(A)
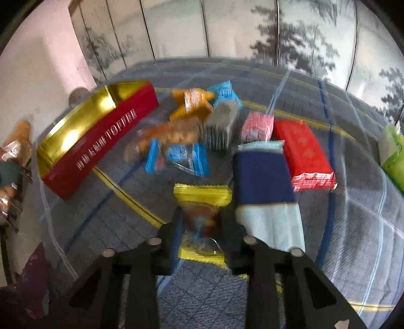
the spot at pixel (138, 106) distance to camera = 0.22 meters.
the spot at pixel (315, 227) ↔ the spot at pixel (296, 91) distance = 0.29 meters.
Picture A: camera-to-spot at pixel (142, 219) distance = 0.13 meters.
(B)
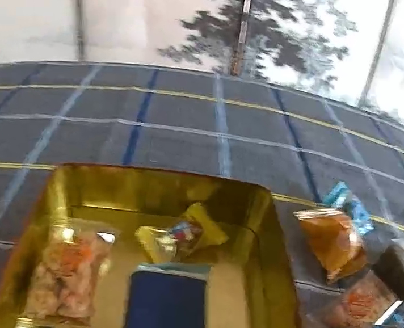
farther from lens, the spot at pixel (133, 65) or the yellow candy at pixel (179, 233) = The spot at pixel (133, 65).
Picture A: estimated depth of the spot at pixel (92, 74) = 1.54 meters.
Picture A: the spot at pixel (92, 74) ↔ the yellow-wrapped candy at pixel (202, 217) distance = 2.64 meters.
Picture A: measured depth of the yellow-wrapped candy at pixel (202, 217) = 0.10 meters.
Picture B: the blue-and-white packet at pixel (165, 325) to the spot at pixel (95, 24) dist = 1.03 meters.
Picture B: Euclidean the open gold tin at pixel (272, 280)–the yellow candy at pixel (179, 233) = 0.08 meters.
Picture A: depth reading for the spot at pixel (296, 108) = 0.21 meters.
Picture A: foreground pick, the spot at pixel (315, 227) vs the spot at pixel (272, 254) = The spot at pixel (272, 254).
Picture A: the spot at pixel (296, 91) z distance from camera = 0.26 meters.
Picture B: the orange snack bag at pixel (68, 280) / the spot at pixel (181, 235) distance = 0.09 meters.
